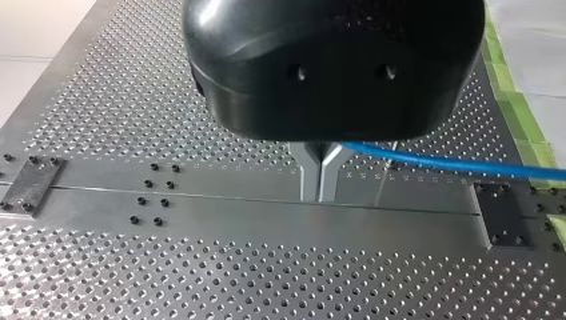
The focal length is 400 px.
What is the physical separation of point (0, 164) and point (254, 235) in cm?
38.1

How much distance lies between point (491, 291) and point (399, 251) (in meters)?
0.109

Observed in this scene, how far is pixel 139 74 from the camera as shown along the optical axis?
718 millimetres

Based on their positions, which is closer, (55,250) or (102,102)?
(55,250)

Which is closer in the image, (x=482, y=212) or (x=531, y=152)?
(x=482, y=212)

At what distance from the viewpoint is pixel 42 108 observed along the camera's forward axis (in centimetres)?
65.4

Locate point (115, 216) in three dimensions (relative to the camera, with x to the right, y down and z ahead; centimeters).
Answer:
(-22.1, 5.7, 52.3)

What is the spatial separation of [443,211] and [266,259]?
24.4 centimetres

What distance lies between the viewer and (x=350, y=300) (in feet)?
1.493

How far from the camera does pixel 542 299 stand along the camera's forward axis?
46.1 centimetres

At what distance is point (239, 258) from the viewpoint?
487 mm

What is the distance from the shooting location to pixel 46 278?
467 mm

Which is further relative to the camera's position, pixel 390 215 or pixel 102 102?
pixel 102 102

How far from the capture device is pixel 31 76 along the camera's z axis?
0.714 meters

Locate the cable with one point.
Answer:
(434, 162)

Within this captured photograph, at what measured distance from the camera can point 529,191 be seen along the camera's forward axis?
1.841 feet

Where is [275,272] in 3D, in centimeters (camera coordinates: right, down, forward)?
(-1.4, 11.8, 47.6)

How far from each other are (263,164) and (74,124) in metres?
0.306
